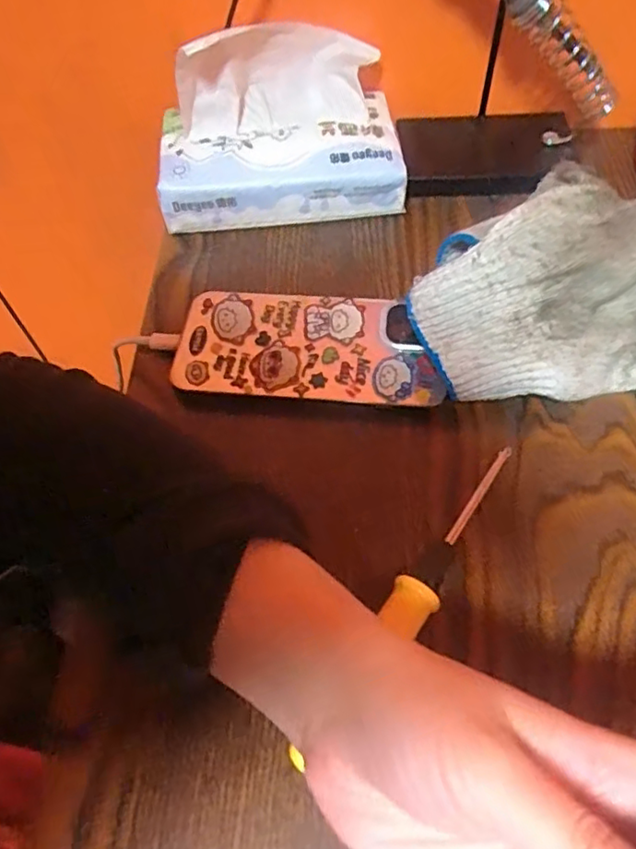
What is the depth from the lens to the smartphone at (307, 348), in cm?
32.0
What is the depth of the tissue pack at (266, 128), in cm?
35.6
